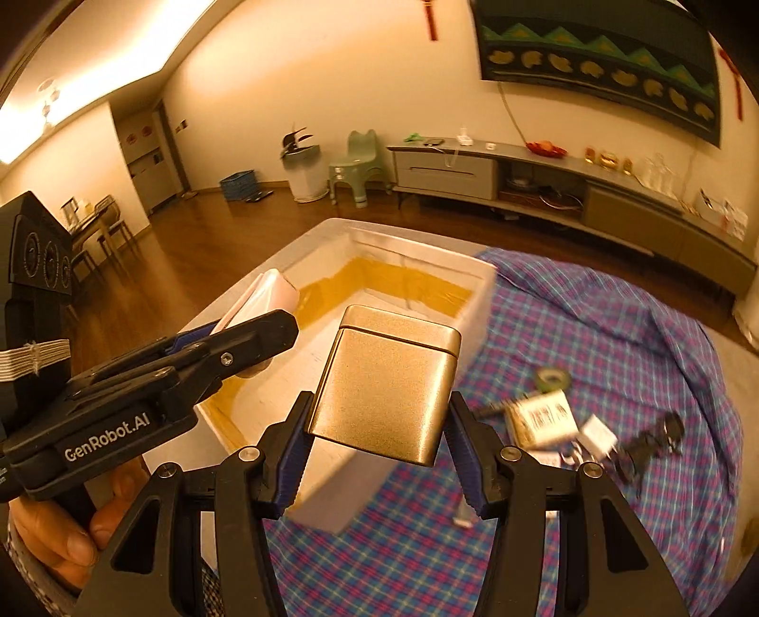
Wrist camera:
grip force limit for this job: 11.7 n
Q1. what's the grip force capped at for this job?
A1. the grip force is capped at 11.7 n.

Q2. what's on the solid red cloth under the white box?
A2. the cloth is blue plaid, not solid red

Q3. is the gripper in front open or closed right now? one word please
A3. open

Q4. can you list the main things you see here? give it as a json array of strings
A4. ["gold metallic case", "white open box", "plaid cloth", "roll of tape", "small box with a printed code", "white cube", "green plastic chair", "potted plant", "blue crate", "tv cabinet", "dark wall hanging", "black gripper"]

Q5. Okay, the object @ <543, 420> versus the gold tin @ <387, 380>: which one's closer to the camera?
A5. The gold tin

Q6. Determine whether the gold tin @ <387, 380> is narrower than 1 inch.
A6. No

